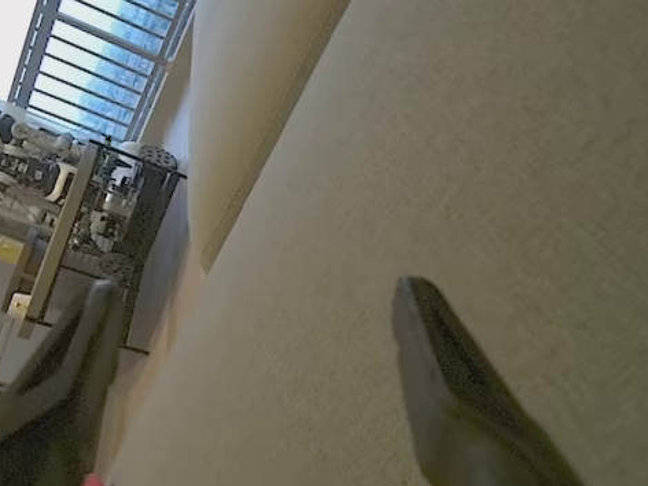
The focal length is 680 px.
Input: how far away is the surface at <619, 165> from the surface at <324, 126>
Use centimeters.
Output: Estimated: 21.1cm.
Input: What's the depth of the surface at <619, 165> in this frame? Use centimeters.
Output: It's 18.8cm away.
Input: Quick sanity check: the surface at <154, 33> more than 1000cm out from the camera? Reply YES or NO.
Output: NO
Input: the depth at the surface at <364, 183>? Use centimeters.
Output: Somewhere near 30.6cm.
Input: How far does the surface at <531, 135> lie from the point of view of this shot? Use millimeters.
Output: That's 220mm.
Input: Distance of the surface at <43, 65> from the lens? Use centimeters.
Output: Approximately 414.0cm.
